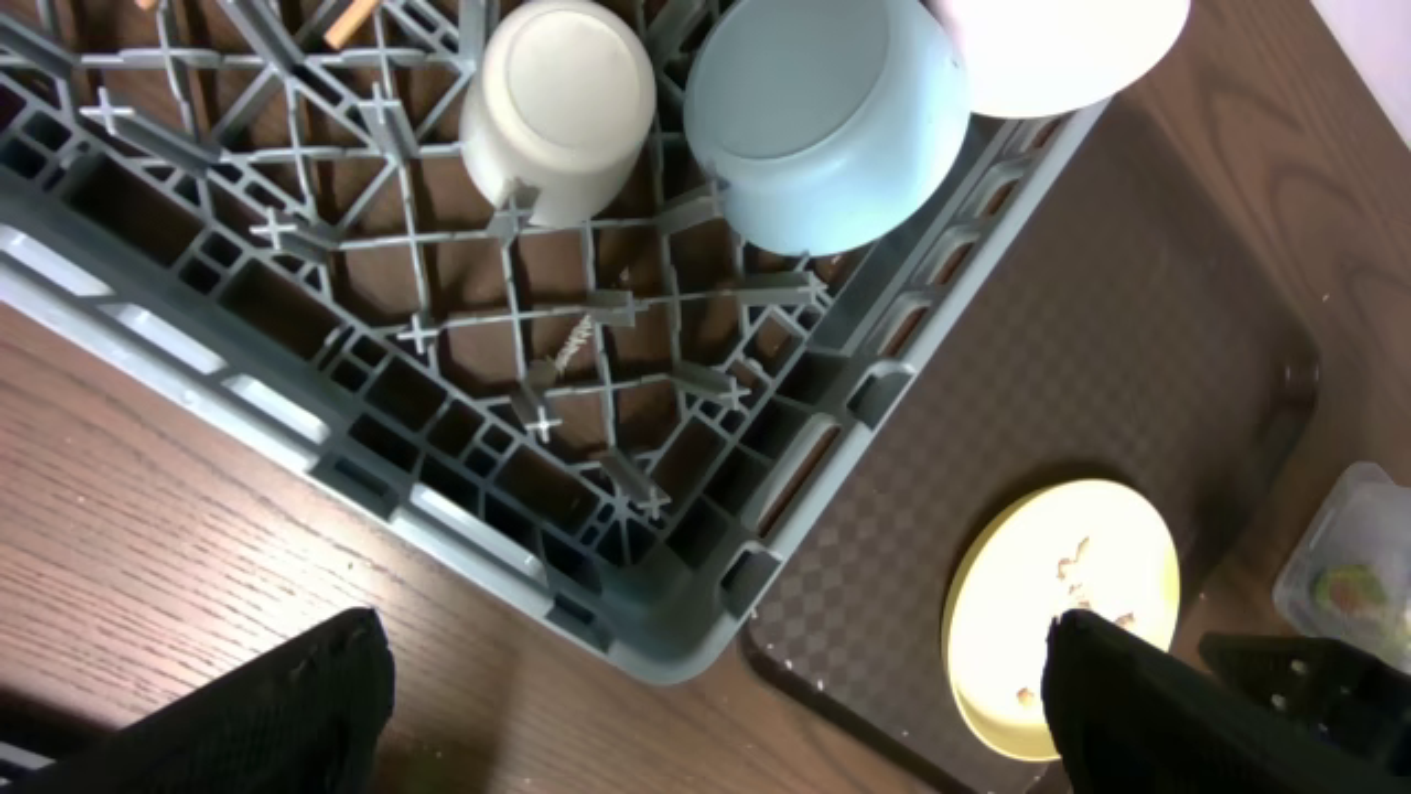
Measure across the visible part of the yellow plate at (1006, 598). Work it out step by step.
True size ≈ 18.7 cm
Opposite edges: (959, 705), (1154, 510)
Size in pixels = √((1154 - 959)² + (705 - 510)²) = 276 px
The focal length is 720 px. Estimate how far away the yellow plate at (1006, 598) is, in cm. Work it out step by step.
Depth = focal length × true size / size in pixels = 720 × 18.7 / 276 = 48.8 cm
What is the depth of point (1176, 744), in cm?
6.6
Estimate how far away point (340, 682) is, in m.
0.09
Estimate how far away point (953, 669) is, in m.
0.44
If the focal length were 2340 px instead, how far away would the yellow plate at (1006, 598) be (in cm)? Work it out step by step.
Depth = focal length × true size / size in pixels = 2340 × 18.7 / 276 = 158.5 cm
